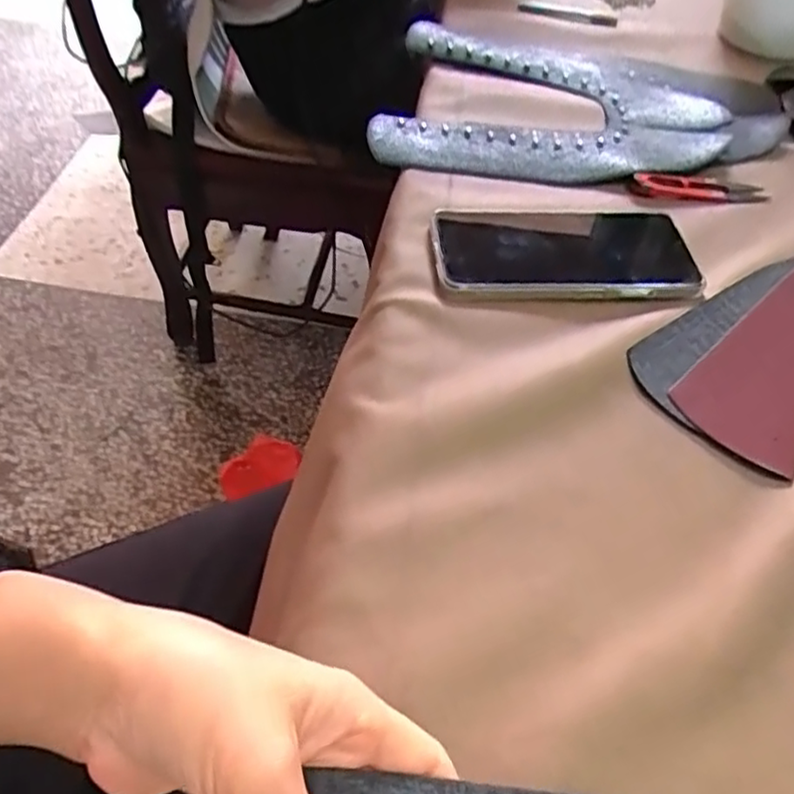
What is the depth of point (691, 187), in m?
0.50
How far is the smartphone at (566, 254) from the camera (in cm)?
43.7
